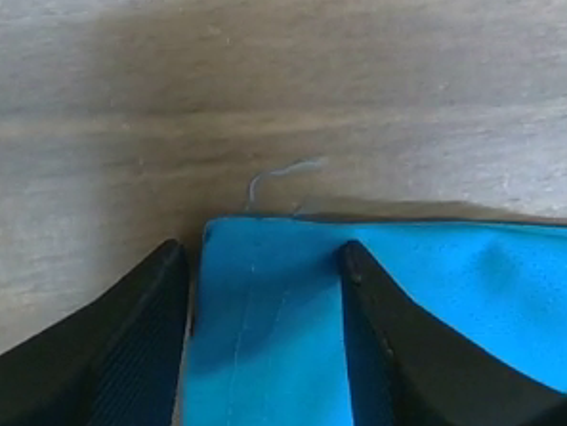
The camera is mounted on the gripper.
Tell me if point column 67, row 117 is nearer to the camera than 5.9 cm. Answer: no
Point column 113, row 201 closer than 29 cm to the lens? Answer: yes
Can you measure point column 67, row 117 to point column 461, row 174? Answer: 7.9 cm
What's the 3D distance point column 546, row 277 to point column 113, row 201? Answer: 9.2 cm
